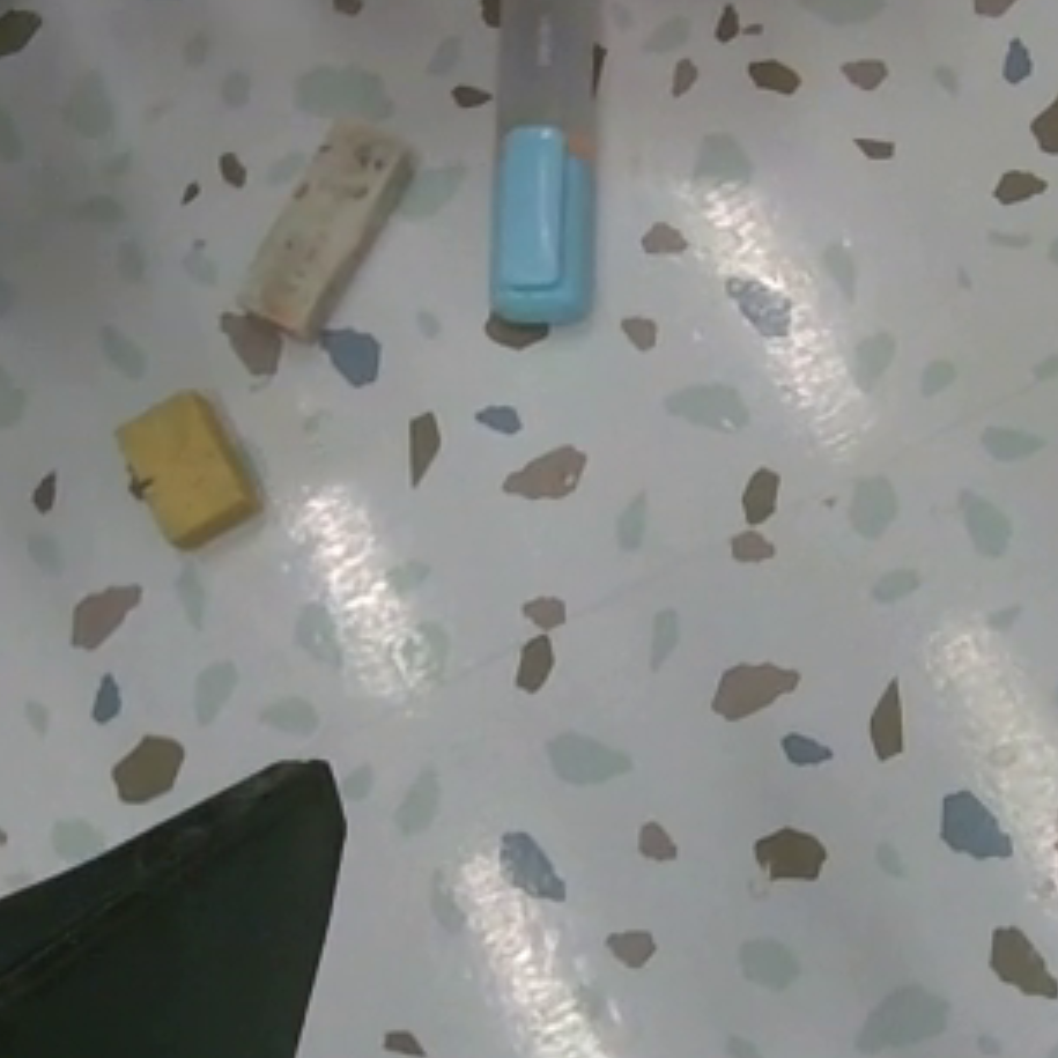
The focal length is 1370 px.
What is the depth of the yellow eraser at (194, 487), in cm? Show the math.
Physical size ≈ 3.5 cm
Edges: (153, 411), (219, 532)
Apparent size = √((219 − 153)² + (532 − 411)²) = 138 px
Depth = focal length × physical size ÷ apparent size = 1370 × 3.5 ÷ 138 = 34.7 cm
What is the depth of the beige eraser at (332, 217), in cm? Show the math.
Physical size ≈ 5.4 cm
Edges: (271, 323), (381, 134)
Apparent size = √((381 − 271)² + (323 − 134)²) = 219 px
Depth = focal length × physical size ÷ apparent size = 1370 × 5.4 ÷ 219 = 33.8 cm
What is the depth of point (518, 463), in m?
0.33
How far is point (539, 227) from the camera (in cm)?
32.5
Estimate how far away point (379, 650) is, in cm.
32.9
